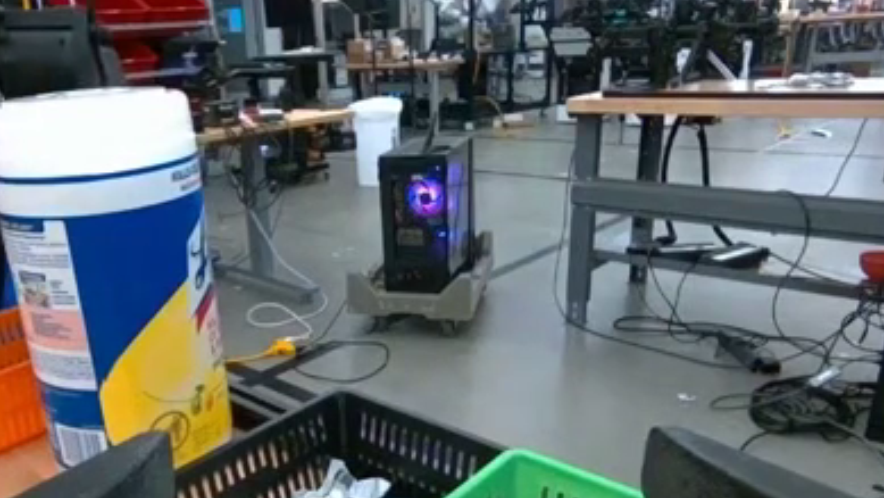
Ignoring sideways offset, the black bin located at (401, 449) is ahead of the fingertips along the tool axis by 236 millimeters.
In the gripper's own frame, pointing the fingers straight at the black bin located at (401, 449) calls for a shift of 21 millimeters to the right and 133 millimeters down.
